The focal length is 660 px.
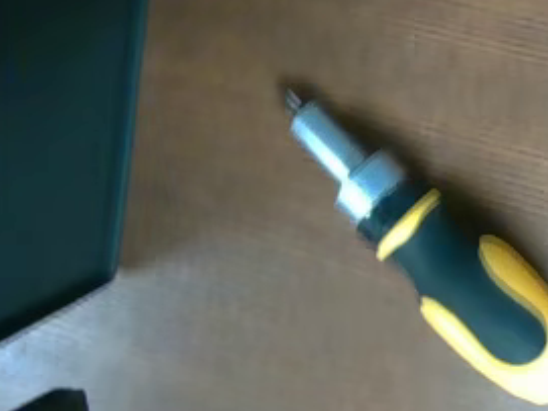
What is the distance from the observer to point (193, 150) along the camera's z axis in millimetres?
225

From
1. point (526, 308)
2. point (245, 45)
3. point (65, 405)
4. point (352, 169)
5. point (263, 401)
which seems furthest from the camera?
point (263, 401)

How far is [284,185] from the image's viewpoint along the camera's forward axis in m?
0.216

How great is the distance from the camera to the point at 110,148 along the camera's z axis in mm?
226

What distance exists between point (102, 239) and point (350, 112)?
0.312 ft

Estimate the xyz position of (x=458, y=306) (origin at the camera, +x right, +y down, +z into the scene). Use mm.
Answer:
(50, 28, 173)

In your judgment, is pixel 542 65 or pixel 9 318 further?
pixel 9 318

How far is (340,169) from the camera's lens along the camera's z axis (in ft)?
0.625

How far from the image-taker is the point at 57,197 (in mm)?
208

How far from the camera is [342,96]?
0.202 metres

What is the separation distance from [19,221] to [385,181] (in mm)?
101

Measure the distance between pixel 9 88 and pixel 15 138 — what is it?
0.014m

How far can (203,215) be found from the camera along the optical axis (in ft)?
0.752

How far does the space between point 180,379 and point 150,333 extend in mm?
20

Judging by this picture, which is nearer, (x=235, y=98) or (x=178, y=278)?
(x=235, y=98)

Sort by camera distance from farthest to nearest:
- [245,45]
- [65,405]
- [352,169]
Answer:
[245,45] → [352,169] → [65,405]

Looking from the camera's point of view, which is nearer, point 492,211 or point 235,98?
point 492,211

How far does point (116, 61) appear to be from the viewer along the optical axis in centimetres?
21.4

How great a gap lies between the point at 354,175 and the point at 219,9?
0.071m

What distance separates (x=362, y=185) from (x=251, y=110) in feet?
0.166

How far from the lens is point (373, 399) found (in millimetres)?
222

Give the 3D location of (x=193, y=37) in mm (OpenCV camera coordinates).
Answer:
(-25, -54, 217)

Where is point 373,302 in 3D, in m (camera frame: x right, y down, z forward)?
(0.033, 0.032, 0.214)
